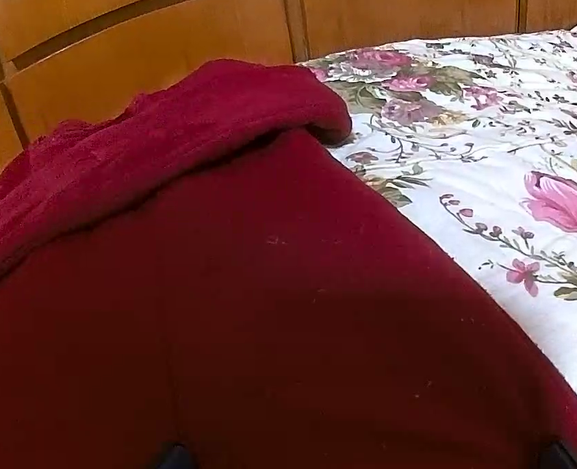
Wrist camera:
1. What distance separates the dark red garment at (255, 365) from the camera? Report lengths in millimeters. Format: JSON
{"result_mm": 123}
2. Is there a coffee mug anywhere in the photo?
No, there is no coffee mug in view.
3. Need the farther of the point at (284, 364) and the point at (498, 36) from the camera. Format: JSON
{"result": "point at (498, 36)"}
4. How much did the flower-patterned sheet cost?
Can't tell from the photo.
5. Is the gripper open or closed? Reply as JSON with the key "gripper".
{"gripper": "open"}
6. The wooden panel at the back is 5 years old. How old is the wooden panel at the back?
The wooden panel is 5 years old.
